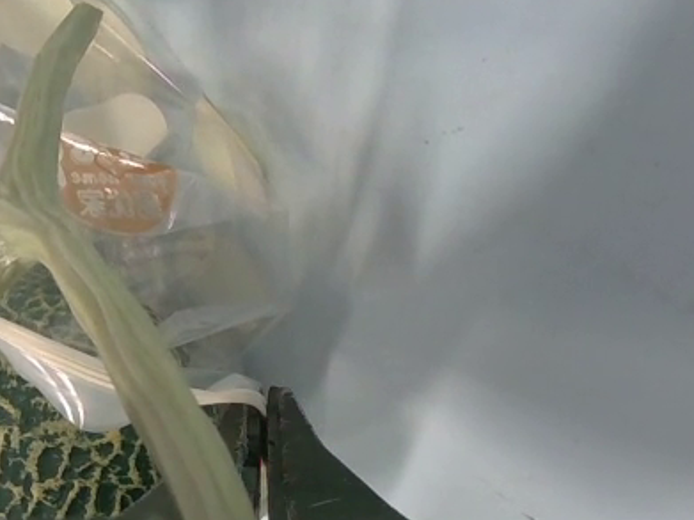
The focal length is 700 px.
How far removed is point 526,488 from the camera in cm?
14.9

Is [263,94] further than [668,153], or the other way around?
[263,94]

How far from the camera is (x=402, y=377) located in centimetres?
15.4

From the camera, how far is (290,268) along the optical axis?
15.8 centimetres

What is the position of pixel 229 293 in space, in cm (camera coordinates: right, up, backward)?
(-2.8, -0.8, -16.0)

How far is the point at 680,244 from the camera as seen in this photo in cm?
10.6

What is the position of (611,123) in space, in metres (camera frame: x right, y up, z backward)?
(0.037, 0.019, -0.104)

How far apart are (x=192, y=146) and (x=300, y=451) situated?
7.9 cm

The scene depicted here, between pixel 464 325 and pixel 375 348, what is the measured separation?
25 mm

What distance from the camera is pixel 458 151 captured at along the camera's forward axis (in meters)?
0.119

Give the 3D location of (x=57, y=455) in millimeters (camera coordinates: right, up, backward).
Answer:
(-58, -38, -129)

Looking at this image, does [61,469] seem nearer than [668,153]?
No

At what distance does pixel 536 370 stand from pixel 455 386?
0.020 m

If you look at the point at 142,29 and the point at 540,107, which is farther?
the point at 142,29

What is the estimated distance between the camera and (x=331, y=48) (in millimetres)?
122

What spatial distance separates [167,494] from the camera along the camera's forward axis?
0.267 feet

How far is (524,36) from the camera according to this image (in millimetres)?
104

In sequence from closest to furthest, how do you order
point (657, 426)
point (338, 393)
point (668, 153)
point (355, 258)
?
point (668, 153), point (657, 426), point (355, 258), point (338, 393)

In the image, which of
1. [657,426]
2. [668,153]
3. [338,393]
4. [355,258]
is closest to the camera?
[668,153]

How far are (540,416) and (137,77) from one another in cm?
11.2

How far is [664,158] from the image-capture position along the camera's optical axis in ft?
0.334

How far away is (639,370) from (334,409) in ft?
0.253
